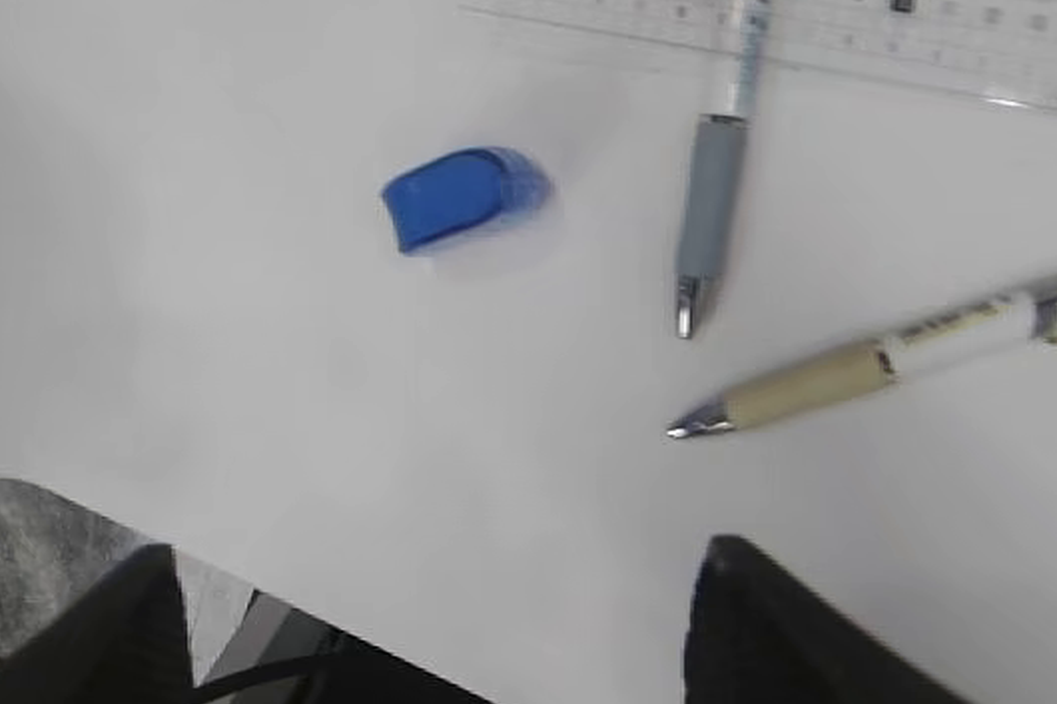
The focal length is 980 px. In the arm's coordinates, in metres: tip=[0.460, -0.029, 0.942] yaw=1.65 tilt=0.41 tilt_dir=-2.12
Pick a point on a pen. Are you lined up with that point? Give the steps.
Pen: pixel (1038, 312)
Going straight down, the gripper lands at: (610, 351)
Error right in the picture ≈ 0.099 m
Error up in the picture ≈ 0.015 m
Picture right, in the arm's axes = (cos(yaw), sin(yaw)) = (cos(1.65), sin(1.65)) = (-0.079, 0.997)
Picture up, in the arm's axes = (-sin(yaw), cos(yaw)) = (-0.997, -0.079)
Move = error right * picture right + error up * picture up = 0.099 * (-0.079, 0.997) + 0.015 * (-0.997, -0.079) = (-0.023, 0.098) m
Target = tip + move = (0.460, -0.029) + (-0.023, 0.098) = (0.437, 0.069) m
Length of the move = sqrt((-0.023)^2 + 0.098^2) = 0.101 m
Lined up (within 0.02 m)? 0.101 >= 0.02, so no
